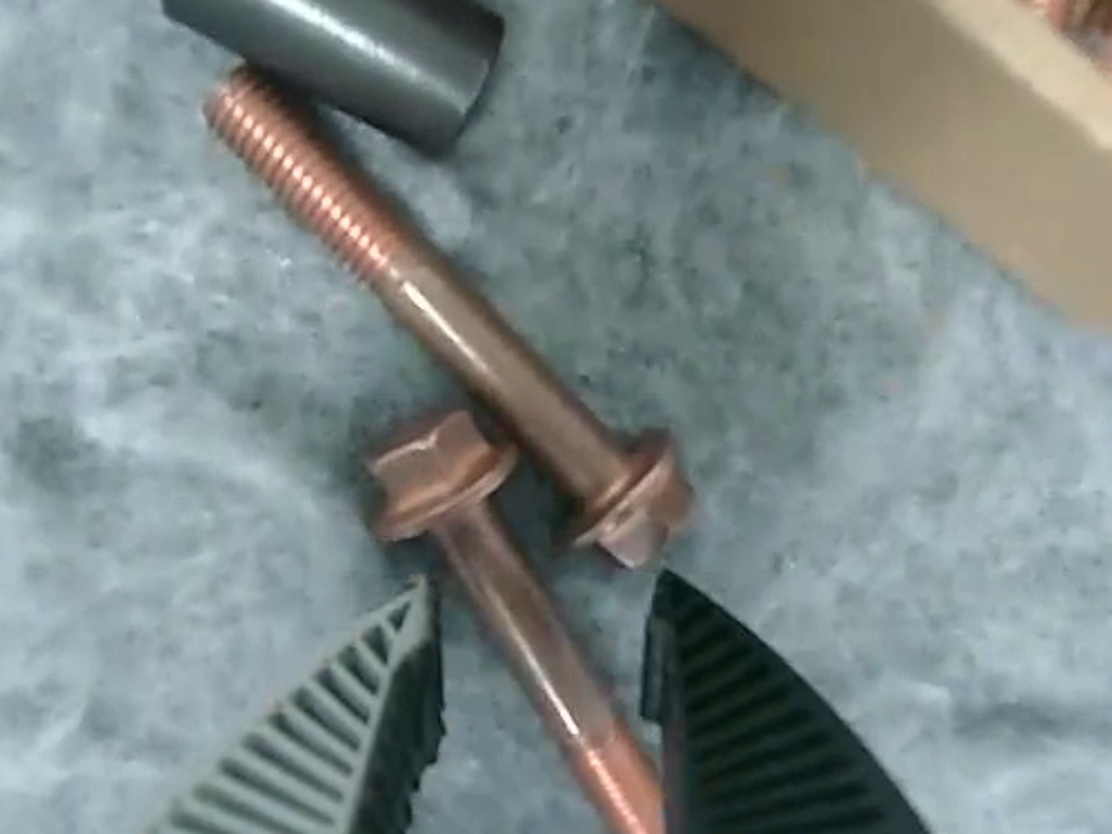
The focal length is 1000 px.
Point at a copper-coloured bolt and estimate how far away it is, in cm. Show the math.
Pixel: (637, 497)
Endpoints: (266, 80), (664, 541)
Apparent size = √((664 - 266)² + (541 - 80)²) = 609 px
Actual size ≈ 7.3 cm
Depth = focal length · actual size / apparent size = 1000 · 7.3 / 609 = 12.0 cm
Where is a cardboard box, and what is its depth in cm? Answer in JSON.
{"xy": [1086, 190], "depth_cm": 10.6}
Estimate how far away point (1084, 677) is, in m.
0.145
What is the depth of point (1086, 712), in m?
0.146
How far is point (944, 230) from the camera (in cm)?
13.3
